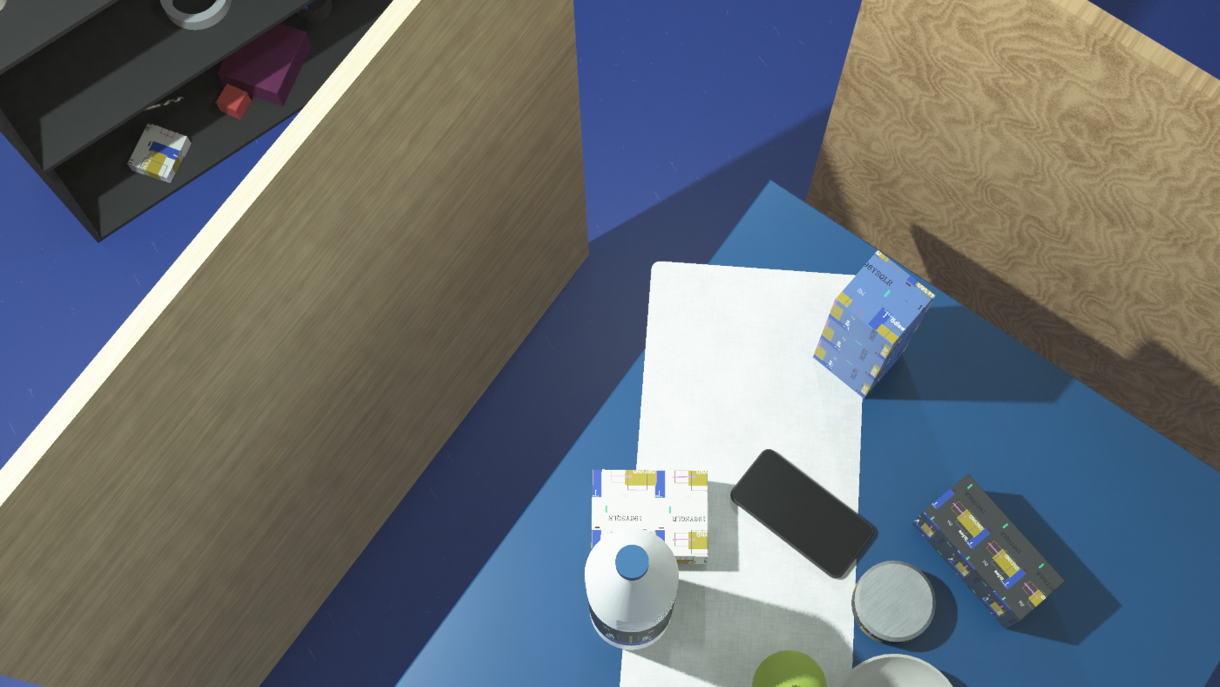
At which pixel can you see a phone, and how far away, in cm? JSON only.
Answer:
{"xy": [802, 513], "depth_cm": 180.0}

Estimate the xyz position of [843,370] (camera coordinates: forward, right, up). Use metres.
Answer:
(1.816, 0.254, -0.029)

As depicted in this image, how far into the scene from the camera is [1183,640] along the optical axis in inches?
69.53

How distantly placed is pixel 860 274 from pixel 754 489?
284 mm

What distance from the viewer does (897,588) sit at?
1.75 meters

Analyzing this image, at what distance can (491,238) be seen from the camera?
7.069ft

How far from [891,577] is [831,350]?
0.25 metres

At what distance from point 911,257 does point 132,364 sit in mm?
1210

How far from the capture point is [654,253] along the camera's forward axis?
2.69 metres

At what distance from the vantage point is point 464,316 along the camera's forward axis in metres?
2.27

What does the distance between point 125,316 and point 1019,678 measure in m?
1.56

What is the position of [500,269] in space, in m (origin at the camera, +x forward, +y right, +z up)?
(2.280, -0.150, 0.101)

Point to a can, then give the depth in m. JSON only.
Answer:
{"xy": [893, 602], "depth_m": 1.745}

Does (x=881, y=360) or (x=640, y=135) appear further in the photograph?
(x=640, y=135)

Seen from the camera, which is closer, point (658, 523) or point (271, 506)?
point (658, 523)

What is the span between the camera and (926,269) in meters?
2.31

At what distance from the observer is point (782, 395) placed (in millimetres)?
1846

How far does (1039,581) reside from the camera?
1.71m

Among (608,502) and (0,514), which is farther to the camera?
(608,502)
